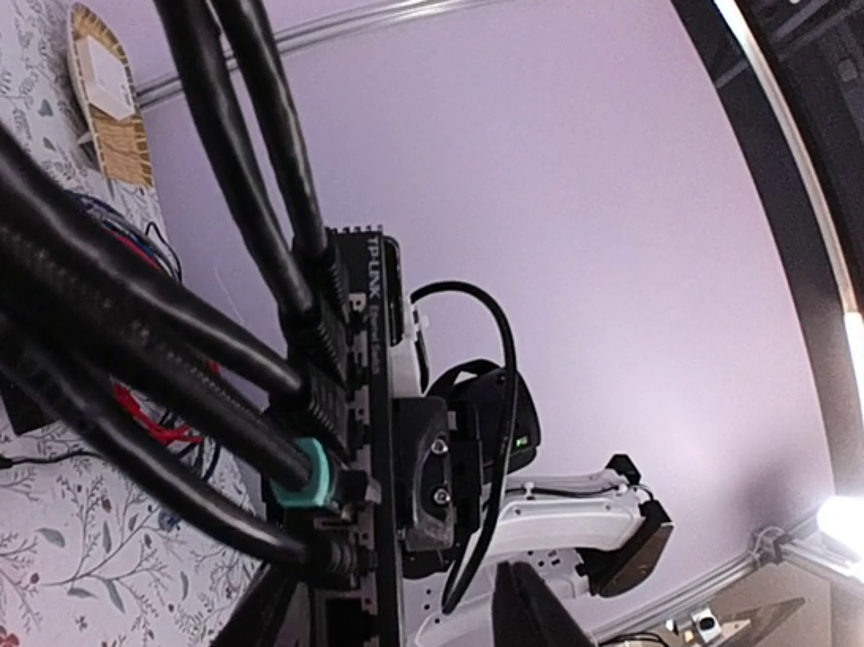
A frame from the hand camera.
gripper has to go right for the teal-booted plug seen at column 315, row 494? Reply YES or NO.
NO
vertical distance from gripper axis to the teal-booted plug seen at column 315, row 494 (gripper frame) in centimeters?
up by 2.7
